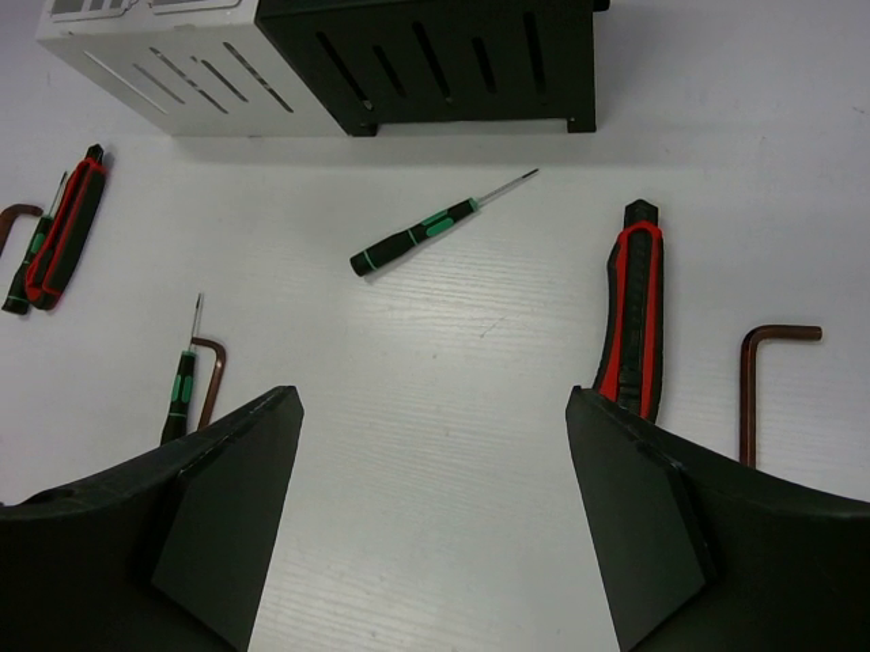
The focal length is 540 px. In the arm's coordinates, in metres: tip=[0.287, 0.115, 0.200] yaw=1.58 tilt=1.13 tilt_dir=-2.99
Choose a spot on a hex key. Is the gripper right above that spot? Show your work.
Hex key: at (748, 386)
Spot straight below the gripper: (529, 433)
Error right in the picture ≈ 0.123 m
Error up in the picture ≈ 0.023 m
Picture right, in the arm's axes = (cos(yaw), sin(yaw)) = (cos(1.58), sin(1.58)) = (-0.009, 1.000)
Picture up, in the arm's axes = (-sin(yaw), cos(yaw)) = (-1.000, -0.009)
Move = error right × picture right + error up × picture up = 0.123 × (-0.009, 1.000) + 0.023 × (-1.000, -0.009) = (-0.024, 0.123) m
Goal = tip + move = (0.287, 0.115) + (-0.024, 0.123) = (0.263, 0.238) m
Length of the move = √((-0.024)² + 0.123²) = 0.125 m
Lined up (within 0.02 m)? 0.125 ≥ 0.02, so no
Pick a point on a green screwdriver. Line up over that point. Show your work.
Green screwdriver: at (415, 242)
Spot straight below the gripper: (529, 433)
Error right in the picture ≈ -0.073 m
Error up in the picture ≈ 0.133 m
Picture right, in the arm's axes = (cos(yaw), sin(yaw)) = (cos(1.58), sin(1.58)) = (-0.009, 1.000)
Picture up, in the arm's axes = (-sin(yaw), cos(yaw)) = (-1.000, -0.009)
Move = error right × picture right + error up × picture up = -0.073 × (-0.009, 1.000) + 0.133 × (-1.000, -0.009) = (-0.132, -0.074) m
Goal = tip + move = (0.287, 0.115) + (-0.132, -0.074) = (0.155, 0.041) m
Length of the move = √((-0.132)² + (-0.074)²) = 0.151 m
Already lined up (within 0.02 m)? 0.151 ≥ 0.02, so no
